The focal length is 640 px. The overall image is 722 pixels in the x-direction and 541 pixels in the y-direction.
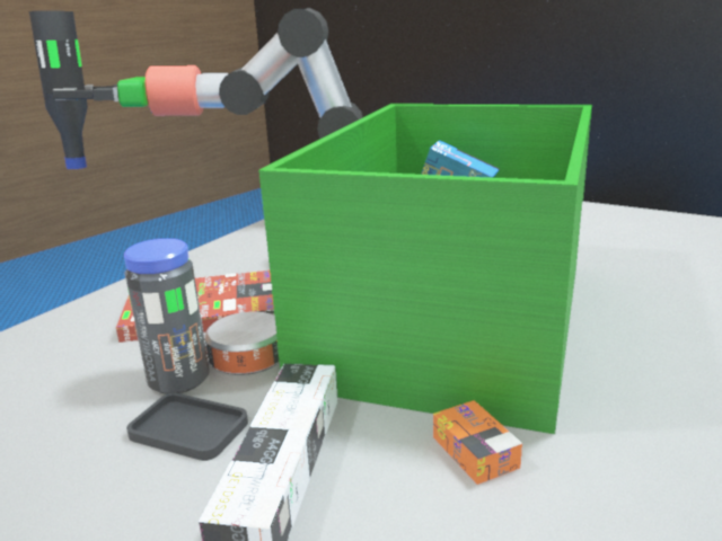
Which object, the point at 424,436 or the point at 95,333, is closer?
the point at 424,436

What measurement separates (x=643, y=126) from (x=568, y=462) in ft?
8.11

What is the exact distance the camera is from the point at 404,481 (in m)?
0.50

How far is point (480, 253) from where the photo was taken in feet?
1.67

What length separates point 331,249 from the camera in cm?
55.4

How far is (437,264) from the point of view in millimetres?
525

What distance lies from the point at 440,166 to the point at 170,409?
0.44m

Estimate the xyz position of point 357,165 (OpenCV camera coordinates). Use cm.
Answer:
(-0.5, -12.3, 74.8)

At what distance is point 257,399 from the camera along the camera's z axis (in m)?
0.62

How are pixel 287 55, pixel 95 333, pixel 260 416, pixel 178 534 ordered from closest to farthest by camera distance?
pixel 178 534
pixel 260 416
pixel 95 333
pixel 287 55

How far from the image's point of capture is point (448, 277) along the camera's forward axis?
20.70 inches

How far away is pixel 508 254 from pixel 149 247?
0.33m

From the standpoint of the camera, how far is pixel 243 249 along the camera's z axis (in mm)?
1006

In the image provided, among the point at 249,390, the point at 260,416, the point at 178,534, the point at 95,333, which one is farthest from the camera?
the point at 95,333

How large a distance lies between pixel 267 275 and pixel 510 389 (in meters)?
0.41

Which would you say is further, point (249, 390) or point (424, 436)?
point (249, 390)

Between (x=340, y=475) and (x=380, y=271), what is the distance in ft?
0.56

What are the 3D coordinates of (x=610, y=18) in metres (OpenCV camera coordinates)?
(1.017, -1.026, 2.600)

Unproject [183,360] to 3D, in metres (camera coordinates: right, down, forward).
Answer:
(-0.171, 0.086, 0.615)

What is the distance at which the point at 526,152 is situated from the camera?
830 mm

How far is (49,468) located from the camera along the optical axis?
1.756ft

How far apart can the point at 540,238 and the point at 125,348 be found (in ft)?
1.57
